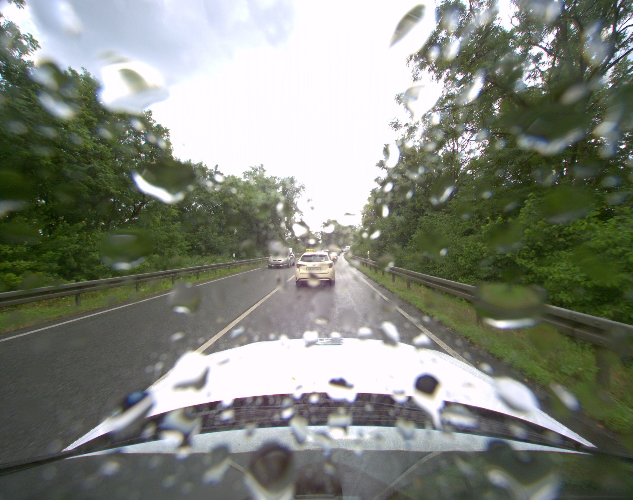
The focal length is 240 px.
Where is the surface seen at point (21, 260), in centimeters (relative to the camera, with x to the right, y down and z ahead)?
(-946, 37, 749)

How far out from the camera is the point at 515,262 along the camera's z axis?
554cm

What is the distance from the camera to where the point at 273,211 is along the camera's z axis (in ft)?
118

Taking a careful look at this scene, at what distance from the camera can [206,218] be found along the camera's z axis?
20.9 meters

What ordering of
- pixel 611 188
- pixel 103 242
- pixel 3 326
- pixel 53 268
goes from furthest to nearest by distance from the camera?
pixel 103 242, pixel 611 188, pixel 53 268, pixel 3 326

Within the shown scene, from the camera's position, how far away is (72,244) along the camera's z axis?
9.02m

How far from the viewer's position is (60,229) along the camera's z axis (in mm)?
10490

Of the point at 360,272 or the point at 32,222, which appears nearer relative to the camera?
the point at 32,222

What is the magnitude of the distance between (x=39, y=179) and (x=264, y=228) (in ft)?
84.0

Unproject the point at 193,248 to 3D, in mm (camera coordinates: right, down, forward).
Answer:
(-10921, -23, 20317)

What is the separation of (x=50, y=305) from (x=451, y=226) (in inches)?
573

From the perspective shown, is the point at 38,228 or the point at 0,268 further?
the point at 38,228

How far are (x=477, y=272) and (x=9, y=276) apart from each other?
47.7 ft

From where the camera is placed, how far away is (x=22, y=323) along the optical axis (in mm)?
5148

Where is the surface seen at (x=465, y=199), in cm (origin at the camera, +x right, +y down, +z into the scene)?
(662, -221, 1083)

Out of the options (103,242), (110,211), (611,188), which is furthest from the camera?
(110,211)

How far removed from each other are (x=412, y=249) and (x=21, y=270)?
52.9ft

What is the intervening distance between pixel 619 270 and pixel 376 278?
7.69 m

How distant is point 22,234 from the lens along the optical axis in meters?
8.16

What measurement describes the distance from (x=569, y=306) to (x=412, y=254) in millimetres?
8178

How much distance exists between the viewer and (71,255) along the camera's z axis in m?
9.62

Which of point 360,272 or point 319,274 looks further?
point 360,272

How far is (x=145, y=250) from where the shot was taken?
13676 millimetres
